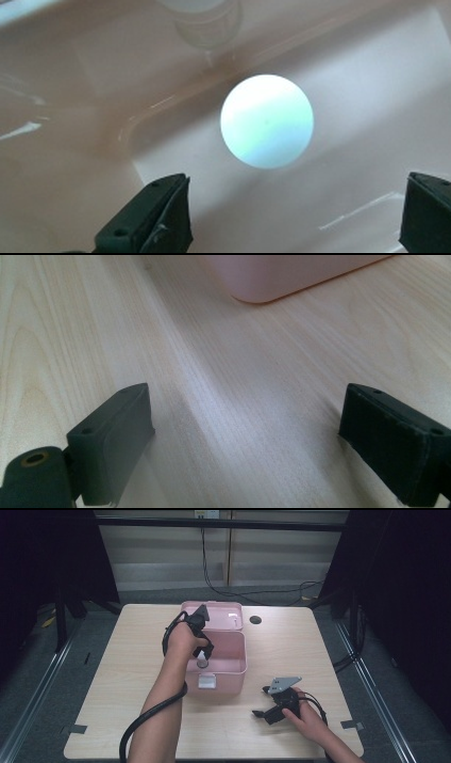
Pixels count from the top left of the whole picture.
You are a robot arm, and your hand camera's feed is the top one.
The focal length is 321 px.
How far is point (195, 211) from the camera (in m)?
0.193
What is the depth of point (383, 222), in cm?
20.4
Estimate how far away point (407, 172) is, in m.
0.201
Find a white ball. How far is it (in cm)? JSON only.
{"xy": [267, 122], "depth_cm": 13.5}
